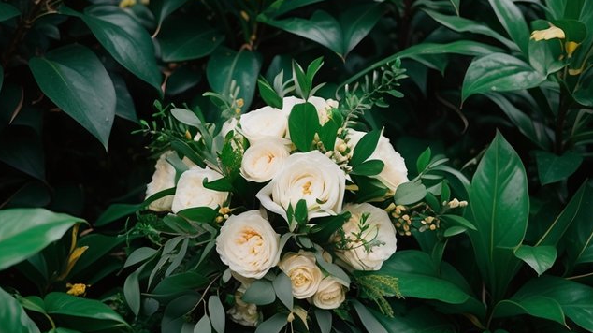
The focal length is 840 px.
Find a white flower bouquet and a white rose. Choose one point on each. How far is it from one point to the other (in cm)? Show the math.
White flower bouquet: at (276, 226), depth ≈ 91.4 cm
White rose: at (306, 186), depth ≈ 87.1 cm
Offset across the image ≈ 5.9 cm
Depth offset = 91.4 − 87.1 = 4.3 cm
Distance = √(offset across the image² + depth offset²) = √(5.9² + 4.3²) = 7.3 cm
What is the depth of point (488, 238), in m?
0.929
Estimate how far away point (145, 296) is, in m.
0.923
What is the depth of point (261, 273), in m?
0.851
